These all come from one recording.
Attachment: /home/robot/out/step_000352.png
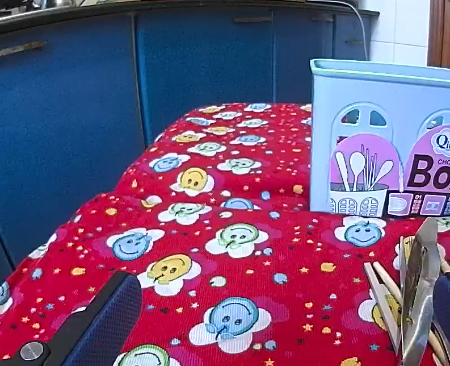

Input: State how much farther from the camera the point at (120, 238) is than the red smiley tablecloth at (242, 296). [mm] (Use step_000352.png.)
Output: about 57 mm
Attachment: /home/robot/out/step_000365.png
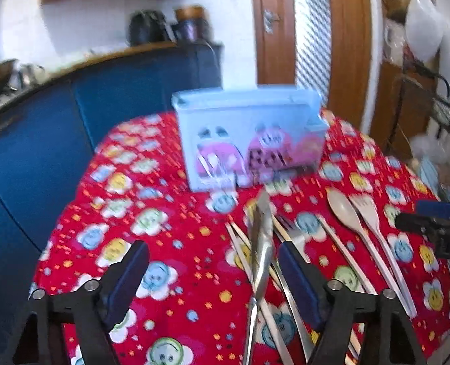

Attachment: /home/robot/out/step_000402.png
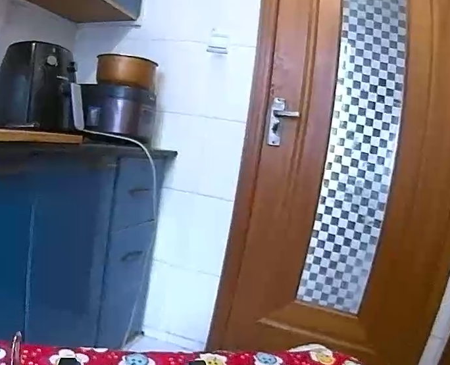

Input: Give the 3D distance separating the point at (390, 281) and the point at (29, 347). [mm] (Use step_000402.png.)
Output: about 1338 mm
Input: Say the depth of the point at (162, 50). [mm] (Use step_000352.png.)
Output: about 734 mm
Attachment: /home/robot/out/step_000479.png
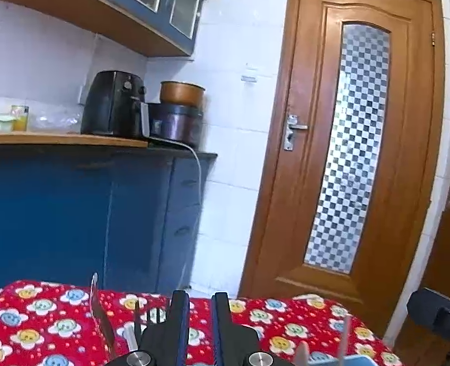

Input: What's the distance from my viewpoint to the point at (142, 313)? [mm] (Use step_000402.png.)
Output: about 1592 mm
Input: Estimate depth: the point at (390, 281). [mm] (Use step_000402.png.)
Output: about 1399 mm
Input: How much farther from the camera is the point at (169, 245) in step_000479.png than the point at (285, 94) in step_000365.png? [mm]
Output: 1090 mm
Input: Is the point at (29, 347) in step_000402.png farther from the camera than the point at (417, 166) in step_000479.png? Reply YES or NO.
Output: NO
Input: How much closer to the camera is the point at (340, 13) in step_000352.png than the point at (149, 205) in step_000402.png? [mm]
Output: 261 mm
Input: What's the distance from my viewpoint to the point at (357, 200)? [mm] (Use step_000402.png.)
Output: about 1437 mm
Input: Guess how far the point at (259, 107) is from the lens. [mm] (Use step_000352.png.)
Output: about 543 mm
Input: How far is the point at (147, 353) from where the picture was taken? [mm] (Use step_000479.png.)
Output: about 75 mm
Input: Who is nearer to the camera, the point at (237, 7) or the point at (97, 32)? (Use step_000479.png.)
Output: the point at (97, 32)
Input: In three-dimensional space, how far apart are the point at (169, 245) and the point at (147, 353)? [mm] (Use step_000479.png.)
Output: about 1315 mm
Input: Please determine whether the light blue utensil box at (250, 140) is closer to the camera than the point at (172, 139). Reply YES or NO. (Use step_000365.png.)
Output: YES
